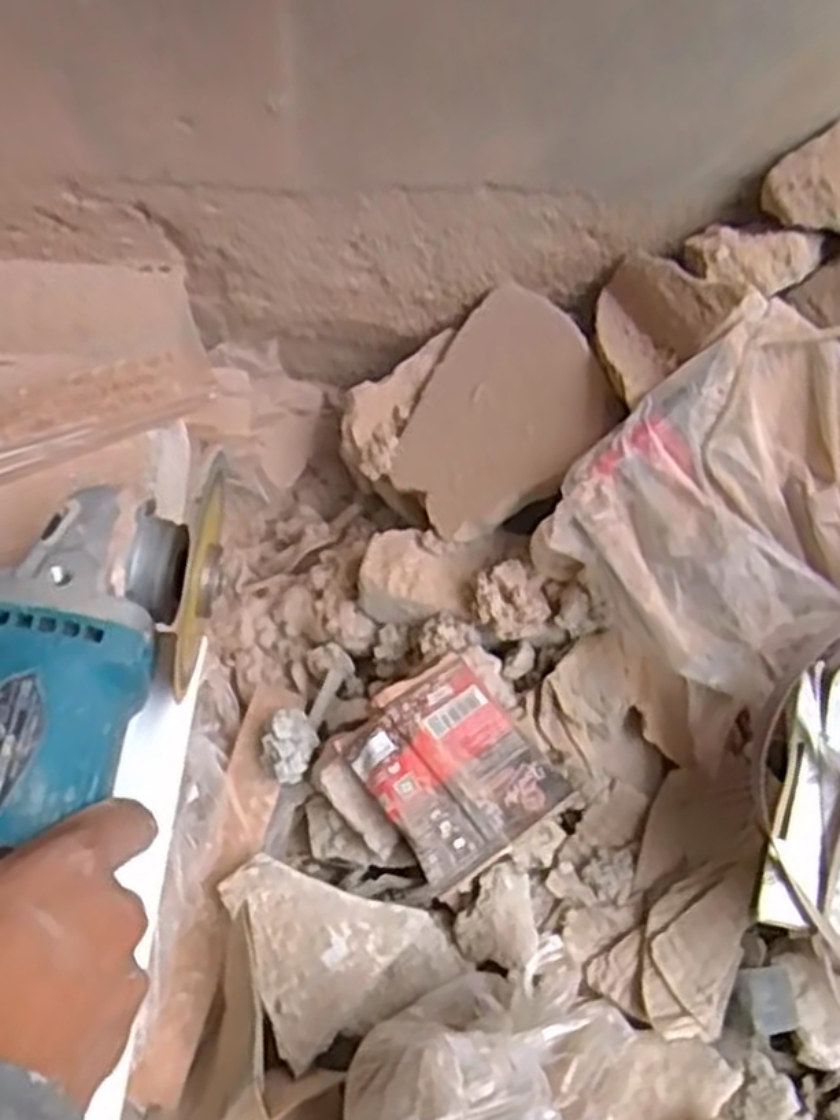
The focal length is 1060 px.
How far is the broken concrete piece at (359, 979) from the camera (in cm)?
57.4
